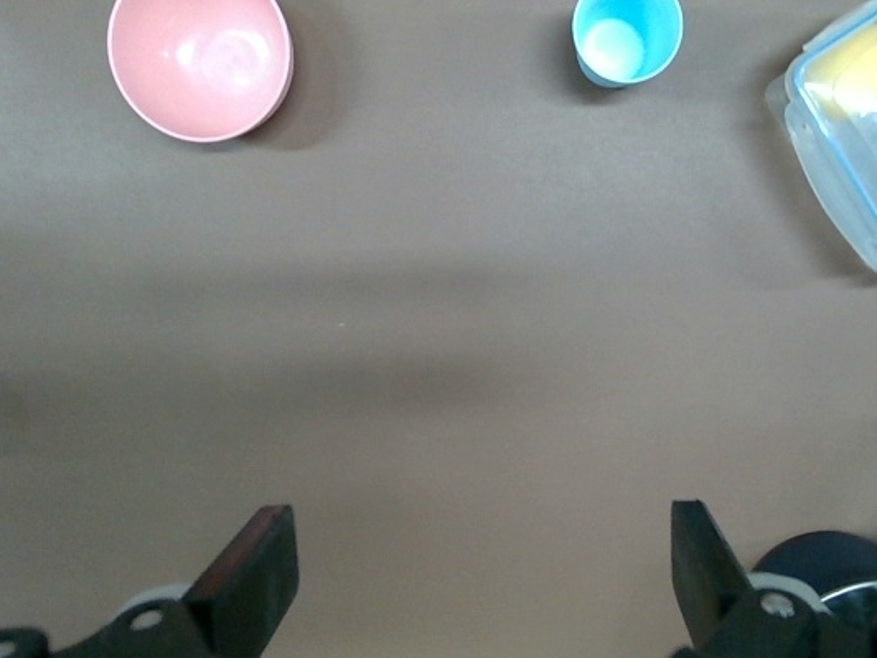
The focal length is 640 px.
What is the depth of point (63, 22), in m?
0.514
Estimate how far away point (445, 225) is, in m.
0.535
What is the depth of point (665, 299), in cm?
54.3
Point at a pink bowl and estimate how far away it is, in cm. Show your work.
Position in the image: (200, 47)
Edge pixels: (118, 88), (279, 7)
Size in pixels = sqrt((279 - 118)^2 + (88 - 7)^2) = 180 px
True size ≈ 13.4 cm
Distance from the camera = focal length * true size / size in pixels = 640 * 13.4 / 180 = 47.6 cm
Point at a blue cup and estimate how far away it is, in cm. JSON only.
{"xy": [628, 25], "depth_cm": 50.9}
